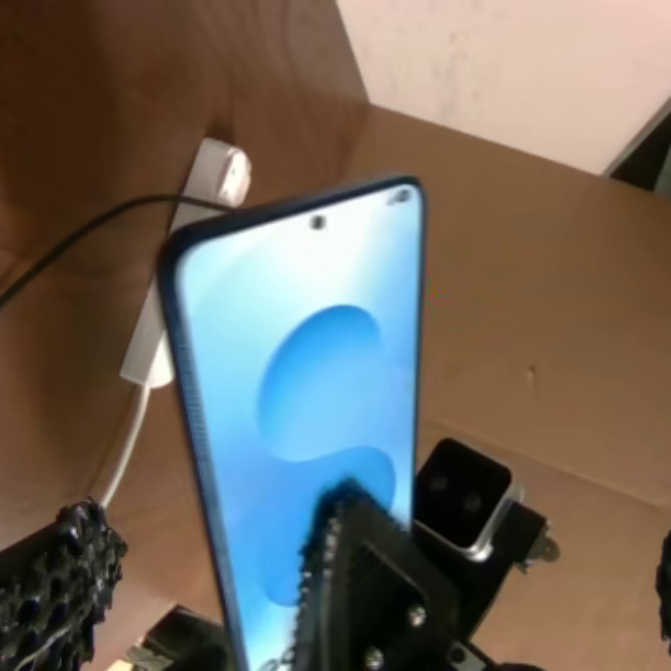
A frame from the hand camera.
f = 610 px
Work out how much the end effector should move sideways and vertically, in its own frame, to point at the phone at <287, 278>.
Left: 0.9 inches / up: 0.9 inches
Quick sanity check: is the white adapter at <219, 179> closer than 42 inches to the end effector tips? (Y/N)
Y
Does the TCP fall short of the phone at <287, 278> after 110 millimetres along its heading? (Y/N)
N
